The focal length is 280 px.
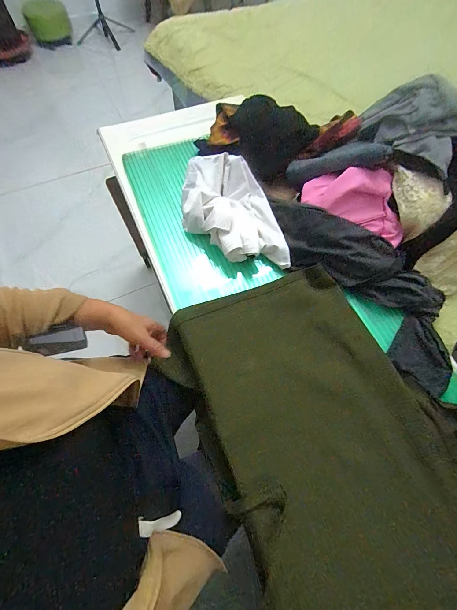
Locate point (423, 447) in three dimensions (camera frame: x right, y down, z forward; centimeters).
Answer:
(30.5, 22.3, 43.2)

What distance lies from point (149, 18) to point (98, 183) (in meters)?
1.359

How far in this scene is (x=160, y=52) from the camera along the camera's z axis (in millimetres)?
1044

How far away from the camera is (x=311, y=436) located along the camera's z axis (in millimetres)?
479

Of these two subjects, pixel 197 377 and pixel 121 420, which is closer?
pixel 121 420

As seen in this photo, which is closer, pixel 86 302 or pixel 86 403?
pixel 86 403

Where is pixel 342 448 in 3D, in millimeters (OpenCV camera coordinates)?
(191, 241, 462)

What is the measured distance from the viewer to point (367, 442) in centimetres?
45.1

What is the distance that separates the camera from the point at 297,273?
21.06 inches

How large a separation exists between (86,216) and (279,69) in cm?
97.4

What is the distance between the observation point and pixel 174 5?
1.646m

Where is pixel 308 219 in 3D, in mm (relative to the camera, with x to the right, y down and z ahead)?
(152, -162, 520)

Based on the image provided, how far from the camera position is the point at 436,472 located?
0.418 metres

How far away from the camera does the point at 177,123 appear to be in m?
0.747

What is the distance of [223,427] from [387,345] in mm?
331

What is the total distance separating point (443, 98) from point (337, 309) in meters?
0.385

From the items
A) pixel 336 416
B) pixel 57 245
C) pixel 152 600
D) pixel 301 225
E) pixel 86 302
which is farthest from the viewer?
pixel 57 245

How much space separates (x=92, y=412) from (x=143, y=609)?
14.2 centimetres

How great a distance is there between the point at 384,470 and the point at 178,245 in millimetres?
709

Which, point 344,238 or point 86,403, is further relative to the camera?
point 344,238

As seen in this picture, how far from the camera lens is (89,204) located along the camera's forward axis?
128.2cm

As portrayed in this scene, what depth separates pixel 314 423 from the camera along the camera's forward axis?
48.5 centimetres

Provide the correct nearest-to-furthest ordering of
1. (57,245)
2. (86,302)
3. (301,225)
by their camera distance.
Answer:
1. (86,302)
2. (301,225)
3. (57,245)
